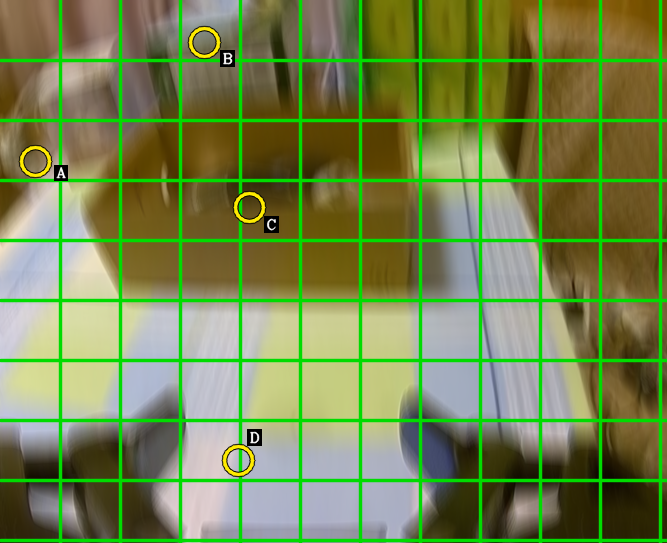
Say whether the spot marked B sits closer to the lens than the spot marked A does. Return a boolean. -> true
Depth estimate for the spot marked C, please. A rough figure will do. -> 41 cm
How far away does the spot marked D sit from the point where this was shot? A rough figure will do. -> 36 cm
